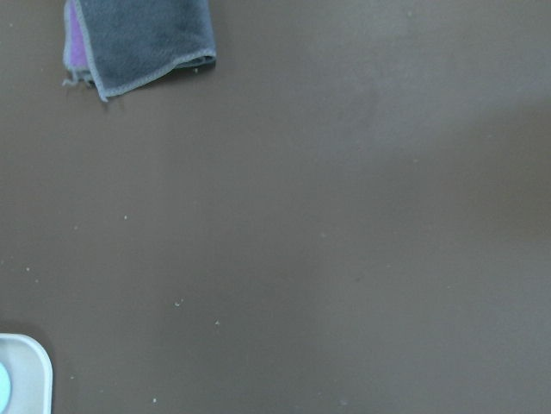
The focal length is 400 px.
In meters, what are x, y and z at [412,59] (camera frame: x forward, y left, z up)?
(0.319, -0.109, 0.117)

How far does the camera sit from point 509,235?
0.987ft

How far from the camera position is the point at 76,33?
342 millimetres

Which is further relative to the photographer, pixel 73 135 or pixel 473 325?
pixel 73 135

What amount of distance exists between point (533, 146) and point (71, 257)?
38.1 centimetres

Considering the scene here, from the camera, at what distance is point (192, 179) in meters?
0.330

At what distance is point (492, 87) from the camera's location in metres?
0.311

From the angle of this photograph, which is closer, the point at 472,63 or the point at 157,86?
the point at 472,63

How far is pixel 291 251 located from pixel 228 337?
0.085 m

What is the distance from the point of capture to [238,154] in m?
0.327

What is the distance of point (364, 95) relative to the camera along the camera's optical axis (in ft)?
1.053

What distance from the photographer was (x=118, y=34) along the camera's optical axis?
0.337 m

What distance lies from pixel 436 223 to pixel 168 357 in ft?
0.777

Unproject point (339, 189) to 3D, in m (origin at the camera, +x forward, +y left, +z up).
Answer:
(0.317, -0.050, 0.013)

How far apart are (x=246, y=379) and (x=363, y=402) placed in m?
0.091

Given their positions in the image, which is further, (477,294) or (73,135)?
(73,135)

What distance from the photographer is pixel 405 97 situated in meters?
0.317

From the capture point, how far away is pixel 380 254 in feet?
1.015

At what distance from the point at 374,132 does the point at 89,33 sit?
0.834 ft

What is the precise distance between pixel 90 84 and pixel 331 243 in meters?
0.247

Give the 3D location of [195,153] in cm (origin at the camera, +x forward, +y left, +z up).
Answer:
(33.1, 6.7, 4.3)
